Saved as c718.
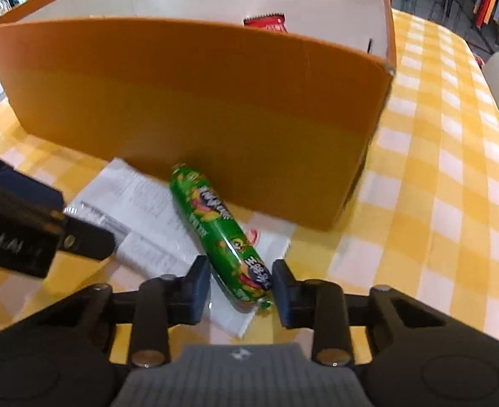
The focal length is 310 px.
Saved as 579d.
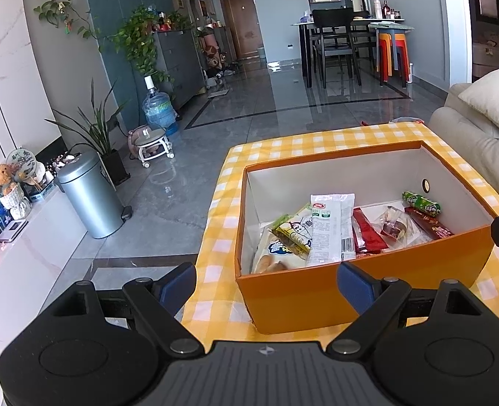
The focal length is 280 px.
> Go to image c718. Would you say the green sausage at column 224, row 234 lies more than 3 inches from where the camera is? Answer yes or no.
yes
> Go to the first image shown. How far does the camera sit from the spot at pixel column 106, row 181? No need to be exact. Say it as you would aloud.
seven inches
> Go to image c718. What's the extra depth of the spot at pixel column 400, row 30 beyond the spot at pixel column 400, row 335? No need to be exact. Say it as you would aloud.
thirteen inches
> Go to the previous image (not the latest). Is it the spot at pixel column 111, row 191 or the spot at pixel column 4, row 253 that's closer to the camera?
the spot at pixel column 4, row 253
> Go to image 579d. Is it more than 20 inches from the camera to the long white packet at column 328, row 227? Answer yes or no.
no
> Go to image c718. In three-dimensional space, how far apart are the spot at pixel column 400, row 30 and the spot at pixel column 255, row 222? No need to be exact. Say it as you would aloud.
sixteen inches
